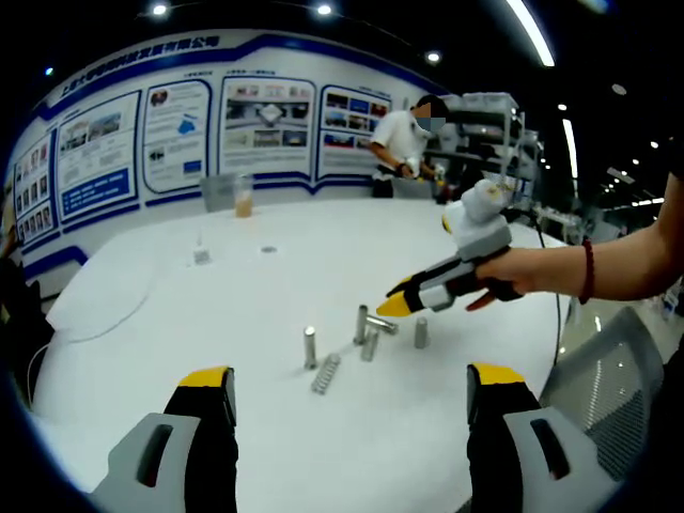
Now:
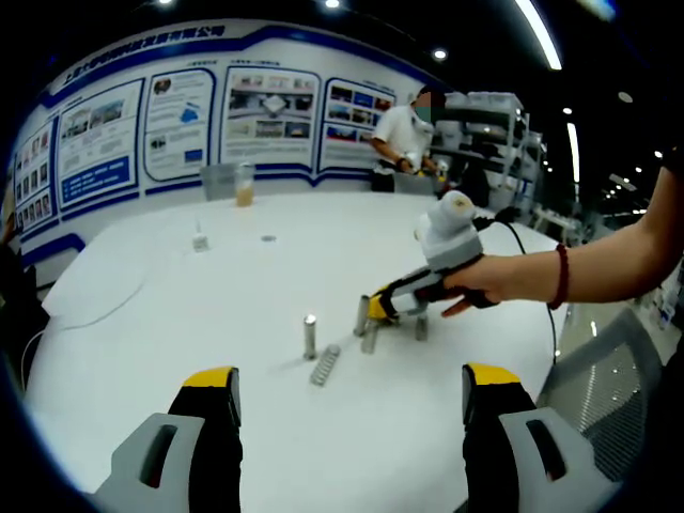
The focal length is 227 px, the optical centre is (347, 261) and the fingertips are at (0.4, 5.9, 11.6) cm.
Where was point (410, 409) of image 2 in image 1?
[411, 415]
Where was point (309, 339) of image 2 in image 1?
[309, 349]
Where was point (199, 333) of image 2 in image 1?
[201, 344]
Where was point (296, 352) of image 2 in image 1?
[297, 361]
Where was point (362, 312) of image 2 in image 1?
[361, 321]
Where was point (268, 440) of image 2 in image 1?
[270, 447]
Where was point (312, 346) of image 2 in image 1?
[313, 356]
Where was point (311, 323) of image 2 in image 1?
[311, 334]
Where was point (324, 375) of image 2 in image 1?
[325, 383]
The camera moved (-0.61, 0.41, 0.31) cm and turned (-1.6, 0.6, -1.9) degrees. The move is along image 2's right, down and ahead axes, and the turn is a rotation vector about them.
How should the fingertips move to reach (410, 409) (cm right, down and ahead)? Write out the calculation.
In image 1: (411, 415)
Lens distortion: too large to triangulate
Depth by eye: about 18.7 cm
Right of the camera: about 6.4 cm
Down from the camera: about 14.9 cm
From the fingertips = (right, down, depth) - fingertips = (6.4, 14.9, 18.7) - (0.4, 5.9, 11.6) = (6.0, 9.0, 7.1) cm
If I closed now, would that point be between the fingertips? no
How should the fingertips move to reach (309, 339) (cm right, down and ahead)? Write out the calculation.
In image 1: (309, 349)
Lens distortion: small
Without the rotation = (309, 349) rotated by (1.6, -0.6, 1.9) degrees = (304, 341)
Parallax in x = 304 - 309 = -5 px, too small to triangulate
Depth by eye: about 22.3 cm
Right of the camera: about -3.9 cm
Down from the camera: about 8.0 cm
From the fingertips = (right, down, depth) - fingertips = (-3.9, 8.0, 22.3) - (0.4, 5.9, 11.6) = (-4.3, 2.1, 10.7) cm
If I closed now, would that point be between the fingertips? no
